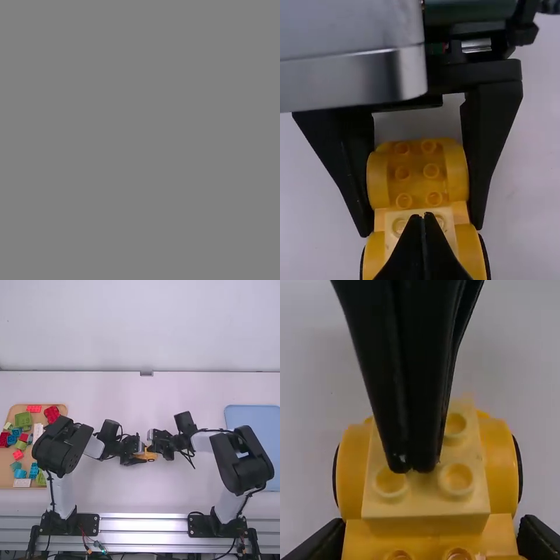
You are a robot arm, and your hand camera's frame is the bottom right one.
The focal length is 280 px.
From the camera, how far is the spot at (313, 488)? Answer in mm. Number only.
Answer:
113
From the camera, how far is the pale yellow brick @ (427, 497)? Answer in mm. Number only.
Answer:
71
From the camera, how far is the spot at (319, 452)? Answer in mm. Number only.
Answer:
123
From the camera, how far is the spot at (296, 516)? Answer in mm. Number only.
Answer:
107
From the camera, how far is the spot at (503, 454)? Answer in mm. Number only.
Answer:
85
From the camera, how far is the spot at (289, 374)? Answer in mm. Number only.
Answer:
153
